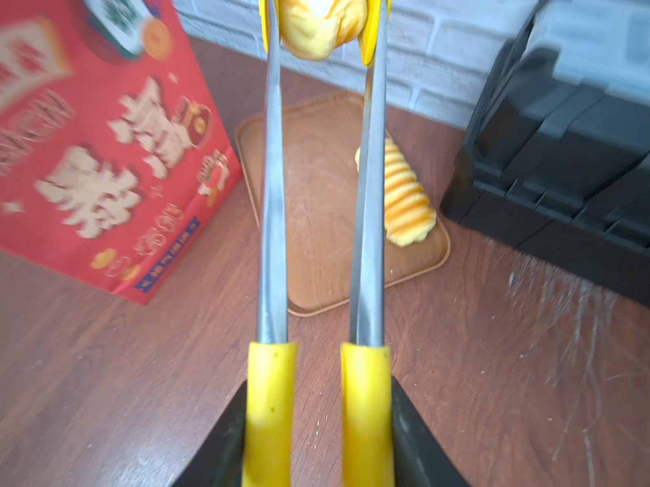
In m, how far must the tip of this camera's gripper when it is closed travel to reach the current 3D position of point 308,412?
0.215

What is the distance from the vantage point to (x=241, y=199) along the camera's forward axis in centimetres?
38.0

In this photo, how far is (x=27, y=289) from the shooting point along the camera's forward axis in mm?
335

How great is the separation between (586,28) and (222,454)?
0.363m

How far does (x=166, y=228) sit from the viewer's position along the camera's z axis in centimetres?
30.6

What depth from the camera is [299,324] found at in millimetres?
315

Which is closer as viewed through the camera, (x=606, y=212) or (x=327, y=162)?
(x=606, y=212)

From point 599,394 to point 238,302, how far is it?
0.394 m

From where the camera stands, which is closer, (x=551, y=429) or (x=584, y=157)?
(x=584, y=157)

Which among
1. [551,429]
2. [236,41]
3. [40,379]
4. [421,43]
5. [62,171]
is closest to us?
[62,171]

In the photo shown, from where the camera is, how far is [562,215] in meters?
0.256

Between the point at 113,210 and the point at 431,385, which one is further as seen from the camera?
the point at 431,385

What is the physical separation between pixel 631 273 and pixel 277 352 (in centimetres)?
37.7

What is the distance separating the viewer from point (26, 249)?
196 millimetres

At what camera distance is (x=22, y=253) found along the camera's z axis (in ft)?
0.641

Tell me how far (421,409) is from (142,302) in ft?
1.072

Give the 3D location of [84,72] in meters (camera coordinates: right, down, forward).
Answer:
(-0.165, -0.110, 0.184)

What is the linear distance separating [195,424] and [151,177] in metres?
0.235

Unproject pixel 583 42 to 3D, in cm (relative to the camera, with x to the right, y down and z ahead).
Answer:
(21.0, -15.3, 22.2)

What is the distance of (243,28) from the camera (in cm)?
46.3

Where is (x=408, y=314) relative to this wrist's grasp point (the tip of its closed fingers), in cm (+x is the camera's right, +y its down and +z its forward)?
(9.6, 2.7, 22.1)

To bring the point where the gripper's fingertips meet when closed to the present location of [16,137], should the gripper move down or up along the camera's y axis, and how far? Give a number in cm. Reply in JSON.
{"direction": "up", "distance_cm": 11.1}

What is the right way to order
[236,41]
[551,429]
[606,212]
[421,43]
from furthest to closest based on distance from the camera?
[236,41] > [421,43] > [551,429] > [606,212]

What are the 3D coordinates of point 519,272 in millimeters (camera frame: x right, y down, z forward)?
(235, 33, 333)

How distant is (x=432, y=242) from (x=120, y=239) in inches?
13.51

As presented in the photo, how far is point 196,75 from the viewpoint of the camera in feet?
0.869

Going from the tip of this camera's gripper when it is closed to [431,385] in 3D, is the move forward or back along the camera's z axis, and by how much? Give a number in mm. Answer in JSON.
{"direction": "forward", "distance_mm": 192}
